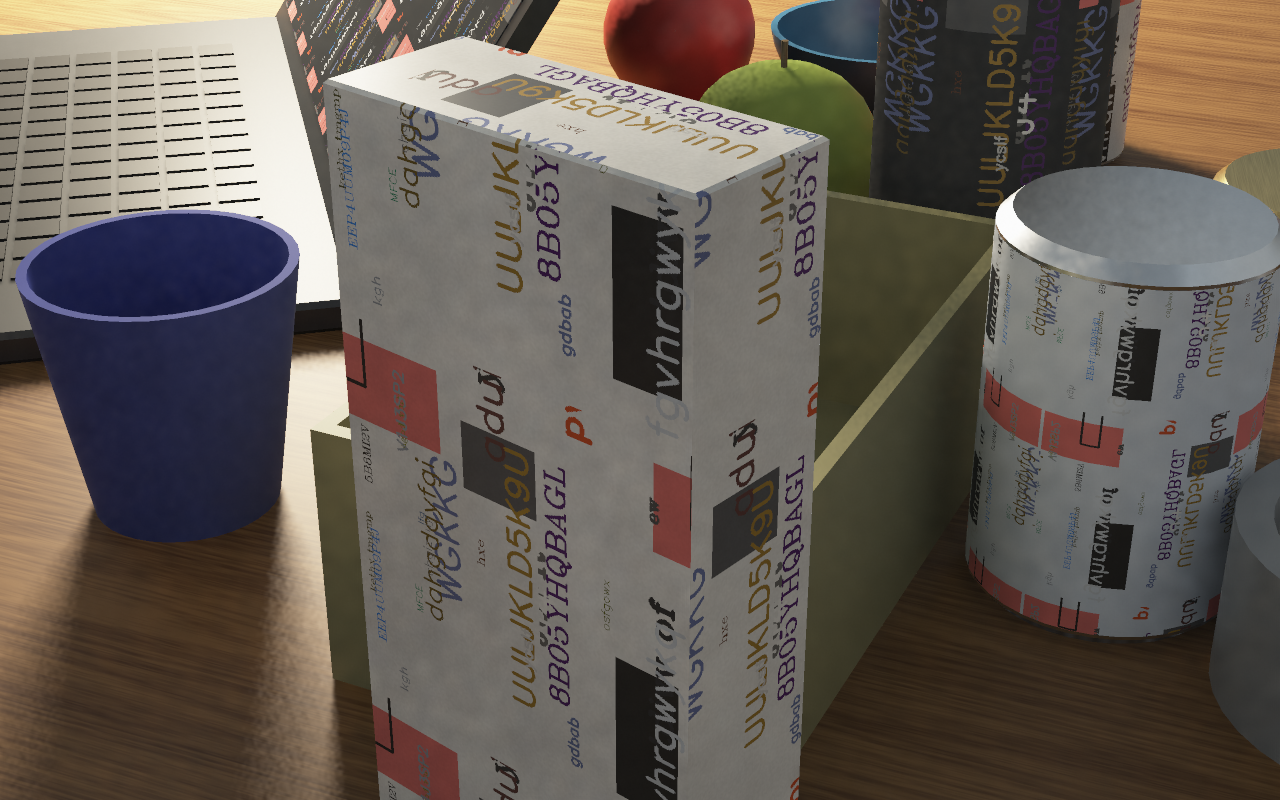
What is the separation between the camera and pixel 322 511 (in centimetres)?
47.9

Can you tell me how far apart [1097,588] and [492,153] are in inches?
9.13

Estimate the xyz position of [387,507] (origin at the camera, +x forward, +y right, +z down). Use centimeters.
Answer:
(41.2, -5.4, 2.3)

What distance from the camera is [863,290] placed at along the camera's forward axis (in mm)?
610

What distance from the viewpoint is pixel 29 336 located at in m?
0.659

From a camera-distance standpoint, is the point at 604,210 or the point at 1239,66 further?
the point at 1239,66

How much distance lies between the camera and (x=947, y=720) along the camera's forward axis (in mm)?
487

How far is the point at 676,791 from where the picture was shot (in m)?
0.382

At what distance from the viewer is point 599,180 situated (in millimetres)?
335

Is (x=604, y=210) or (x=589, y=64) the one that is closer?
(x=604, y=210)

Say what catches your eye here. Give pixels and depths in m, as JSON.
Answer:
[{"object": "cup", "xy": [171, 380], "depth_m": 0.528}]

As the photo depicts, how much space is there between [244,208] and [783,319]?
442mm

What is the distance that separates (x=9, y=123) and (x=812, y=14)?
366 mm

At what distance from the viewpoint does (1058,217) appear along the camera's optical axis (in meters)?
0.491

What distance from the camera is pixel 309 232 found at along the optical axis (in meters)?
0.735

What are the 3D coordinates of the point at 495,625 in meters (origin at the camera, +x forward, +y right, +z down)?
(0.402, -0.030, 0.047)

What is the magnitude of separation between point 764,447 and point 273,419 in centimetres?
23.7

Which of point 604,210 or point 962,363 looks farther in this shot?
point 962,363
